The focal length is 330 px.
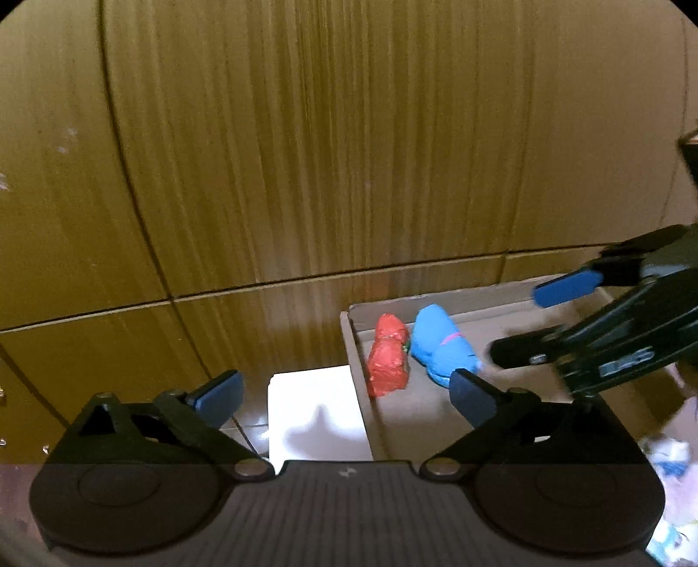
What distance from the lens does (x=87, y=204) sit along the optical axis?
0.706ft

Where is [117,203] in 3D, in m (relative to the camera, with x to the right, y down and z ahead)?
(-0.204, -0.077, 0.224)

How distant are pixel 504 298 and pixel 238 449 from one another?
0.36 meters

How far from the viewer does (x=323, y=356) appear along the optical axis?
374 mm

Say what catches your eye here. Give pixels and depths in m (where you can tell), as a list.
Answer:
- blue rolled cloth [443,345]: 0.285 m
- open cardboard box [356,362]

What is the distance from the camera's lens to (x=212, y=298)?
0.992ft

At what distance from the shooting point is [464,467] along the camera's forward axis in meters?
0.06

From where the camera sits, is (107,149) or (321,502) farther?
(107,149)

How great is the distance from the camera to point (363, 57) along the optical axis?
0.640 ft

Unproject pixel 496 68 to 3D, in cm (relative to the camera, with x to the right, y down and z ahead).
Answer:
(12.3, -18.9, 20.7)

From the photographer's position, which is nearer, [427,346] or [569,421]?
[569,421]

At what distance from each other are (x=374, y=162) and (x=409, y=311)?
15.9 cm

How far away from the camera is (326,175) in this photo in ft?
0.82

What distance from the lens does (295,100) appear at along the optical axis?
20.9 centimetres

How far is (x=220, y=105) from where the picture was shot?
0.654ft

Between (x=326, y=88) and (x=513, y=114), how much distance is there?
167mm

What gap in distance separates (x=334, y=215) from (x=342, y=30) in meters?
0.16

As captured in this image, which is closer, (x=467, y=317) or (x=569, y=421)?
(x=569, y=421)
